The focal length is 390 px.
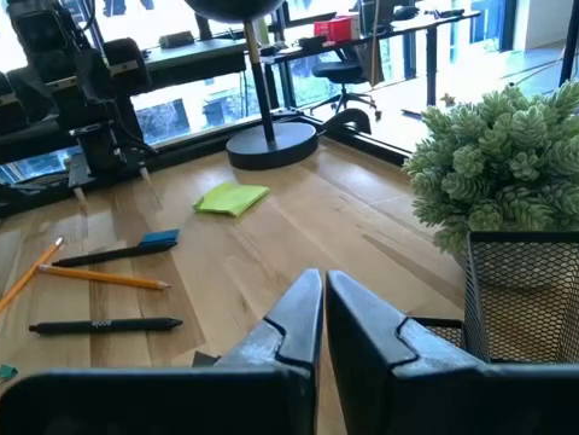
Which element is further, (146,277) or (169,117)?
(169,117)

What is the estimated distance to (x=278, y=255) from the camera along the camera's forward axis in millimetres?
398

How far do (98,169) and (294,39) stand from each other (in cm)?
230.8

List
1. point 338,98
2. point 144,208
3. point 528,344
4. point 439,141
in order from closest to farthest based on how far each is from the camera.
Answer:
point 528,344, point 439,141, point 144,208, point 338,98

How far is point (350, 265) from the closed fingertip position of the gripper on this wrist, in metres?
0.26

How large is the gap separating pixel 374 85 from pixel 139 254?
331.5cm

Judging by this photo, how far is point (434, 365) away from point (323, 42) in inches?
106.45

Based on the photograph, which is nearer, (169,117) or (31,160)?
(31,160)

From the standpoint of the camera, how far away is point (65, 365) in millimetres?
309

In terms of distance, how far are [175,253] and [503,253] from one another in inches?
12.98

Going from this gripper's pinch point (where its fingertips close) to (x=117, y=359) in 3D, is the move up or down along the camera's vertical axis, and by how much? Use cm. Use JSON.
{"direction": "down", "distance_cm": 9.3}

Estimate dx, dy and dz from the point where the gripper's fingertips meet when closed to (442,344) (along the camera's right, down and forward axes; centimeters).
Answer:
(1.5, 0.3, -4.4)

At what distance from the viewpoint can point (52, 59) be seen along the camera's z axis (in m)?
0.45

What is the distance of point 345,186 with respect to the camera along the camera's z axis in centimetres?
51.5

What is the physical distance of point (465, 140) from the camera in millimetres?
269

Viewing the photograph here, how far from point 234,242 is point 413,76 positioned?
4.10 meters

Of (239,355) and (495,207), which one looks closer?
(239,355)

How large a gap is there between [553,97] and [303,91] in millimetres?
3688

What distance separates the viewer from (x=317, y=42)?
8.190ft

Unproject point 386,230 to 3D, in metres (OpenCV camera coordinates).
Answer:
(0.102, 0.013, 0.410)

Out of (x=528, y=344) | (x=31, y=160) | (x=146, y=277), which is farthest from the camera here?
(x=31, y=160)

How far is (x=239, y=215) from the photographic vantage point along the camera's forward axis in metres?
0.49

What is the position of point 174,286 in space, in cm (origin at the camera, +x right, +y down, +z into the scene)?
(-11.2, 6.7, 38.0)

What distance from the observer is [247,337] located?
6.7 cm

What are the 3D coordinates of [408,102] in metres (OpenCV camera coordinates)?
(1.124, -1.090, 3.697)

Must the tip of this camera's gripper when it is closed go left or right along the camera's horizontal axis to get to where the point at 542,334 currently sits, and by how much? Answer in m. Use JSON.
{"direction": "right", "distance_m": 0.146}

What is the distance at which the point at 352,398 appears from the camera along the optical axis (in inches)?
3.06
